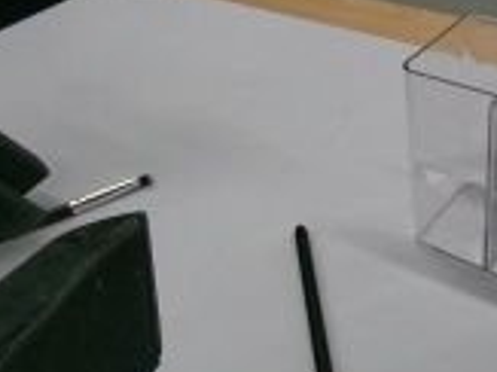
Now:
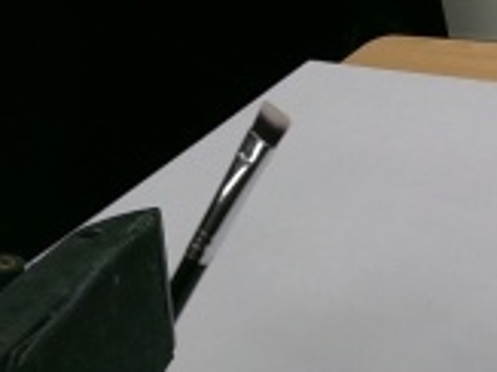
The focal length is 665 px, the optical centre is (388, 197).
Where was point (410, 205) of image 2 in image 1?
[179, 108]
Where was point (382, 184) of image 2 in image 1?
[160, 89]
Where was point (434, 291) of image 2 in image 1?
[181, 177]
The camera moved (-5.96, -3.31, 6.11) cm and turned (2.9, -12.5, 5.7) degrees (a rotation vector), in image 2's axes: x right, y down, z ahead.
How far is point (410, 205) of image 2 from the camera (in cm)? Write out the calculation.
In image 1: (179, 108)
Lens distortion: small
Without the rotation = (179, 108) rotated by (-2.9, 12.5, -5.7) degrees = (325, 158)
Shift in x = 325 - 410 = -85 px
Pixels from centre = 325 - 388 = -63 px
Depth = (focal length × move right - pixels from centre × move ahead) / shift = (665 × (-5.96) - (-63) × 6.11) / (-85) = (-3963.4 - (-384.93)) / (-85) = -3578.47 / (-85) = 42.1 cm
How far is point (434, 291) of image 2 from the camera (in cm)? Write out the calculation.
In image 1: (181, 177)
Lens distortion: small
Without the rotation = (181, 177) rotated by (-2.9, 12.5, -5.7) degrees = (333, 224)
Shift in x = 333 - 434 = -101 px
Pixels from centre = 333 - 388 = -55 px
Depth = (focal length × move right - pixels from centre × move ahead) / shift = (665 × (-5.96) - (-55) × 6.11) / (-101) = (-3963.4 - (-336.05)) / (-101) = -3627.35 / (-101) = 35.9 cm
